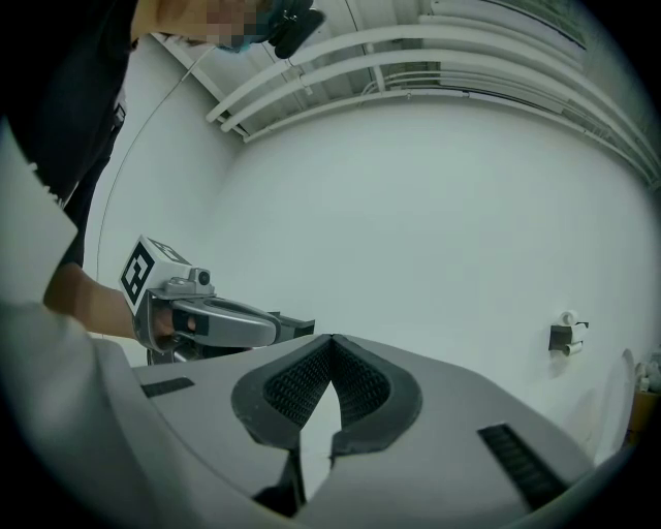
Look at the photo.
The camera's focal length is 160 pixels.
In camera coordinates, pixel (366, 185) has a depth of 69.1 centimetres.
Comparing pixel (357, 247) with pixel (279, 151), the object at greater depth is pixel (279, 151).
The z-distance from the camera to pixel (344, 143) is 83.5 centimetres.
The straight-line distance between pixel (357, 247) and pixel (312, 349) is 55.7 centimetres.
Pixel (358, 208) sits 67.0 centimetres from the camera.
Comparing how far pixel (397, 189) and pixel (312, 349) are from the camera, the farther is pixel (397, 189).
